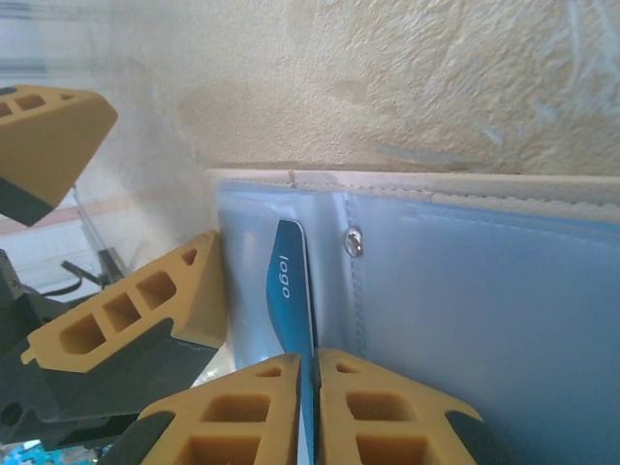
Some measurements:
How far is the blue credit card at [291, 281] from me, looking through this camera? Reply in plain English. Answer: Close to 0.110 meters.
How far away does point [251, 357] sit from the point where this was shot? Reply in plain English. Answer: Approximately 0.145 meters.
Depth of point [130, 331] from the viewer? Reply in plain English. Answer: Estimated at 0.109 meters.
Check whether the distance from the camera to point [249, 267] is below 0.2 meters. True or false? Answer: True
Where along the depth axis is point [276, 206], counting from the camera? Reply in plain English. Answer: Its depth is about 0.114 meters.
